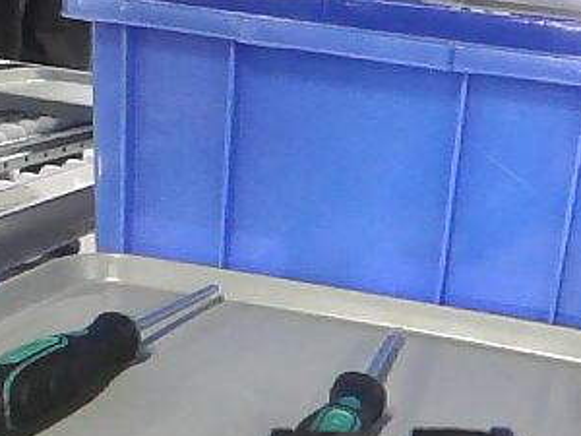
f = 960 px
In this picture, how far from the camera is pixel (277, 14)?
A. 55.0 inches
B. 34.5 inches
B.
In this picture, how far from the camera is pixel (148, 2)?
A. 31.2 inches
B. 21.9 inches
B.
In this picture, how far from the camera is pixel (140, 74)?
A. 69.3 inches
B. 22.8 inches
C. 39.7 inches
B.
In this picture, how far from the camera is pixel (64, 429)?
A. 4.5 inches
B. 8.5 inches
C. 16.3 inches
C.
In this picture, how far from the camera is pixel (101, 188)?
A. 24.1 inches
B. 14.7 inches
A.
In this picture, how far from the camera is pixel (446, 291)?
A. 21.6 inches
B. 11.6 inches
A.
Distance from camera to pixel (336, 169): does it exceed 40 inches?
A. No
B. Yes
A.
